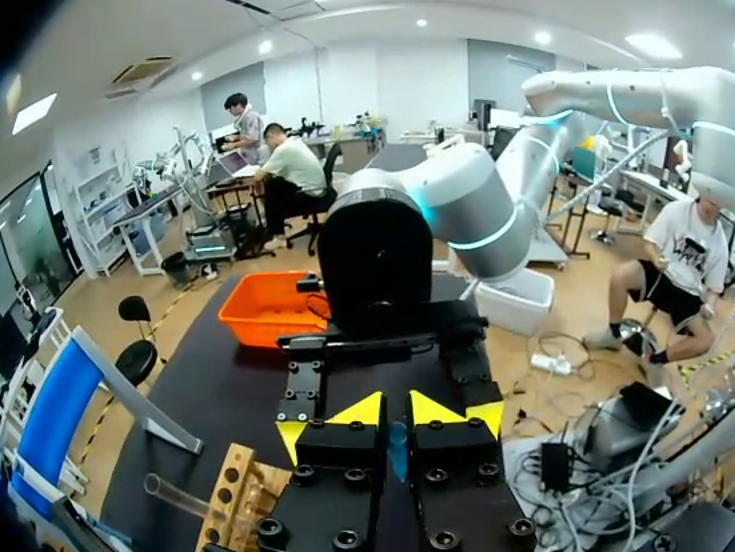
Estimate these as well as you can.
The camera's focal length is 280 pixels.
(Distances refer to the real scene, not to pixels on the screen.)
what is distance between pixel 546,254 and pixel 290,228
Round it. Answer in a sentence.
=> The 3D distance between pixel 546,254 and pixel 290,228 comes to 2.5 m.
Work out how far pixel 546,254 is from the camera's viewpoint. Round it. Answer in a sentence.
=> Seen from the camera, pixel 546,254 lies at a depth of 1.9 m.
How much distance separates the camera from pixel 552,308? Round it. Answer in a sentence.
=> The picture puts pixel 552,308 at a depth of 1.6 m.
